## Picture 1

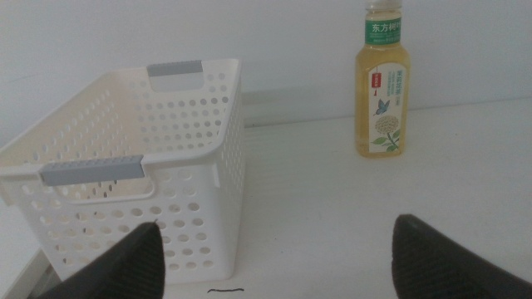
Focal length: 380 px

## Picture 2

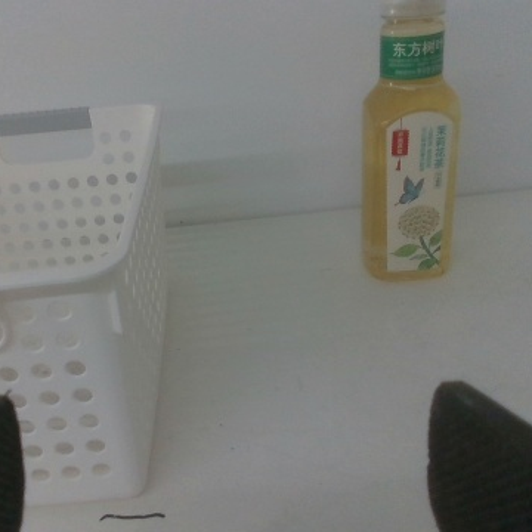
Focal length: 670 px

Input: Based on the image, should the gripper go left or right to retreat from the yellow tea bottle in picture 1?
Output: left
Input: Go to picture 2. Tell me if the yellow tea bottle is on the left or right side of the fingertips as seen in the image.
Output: right
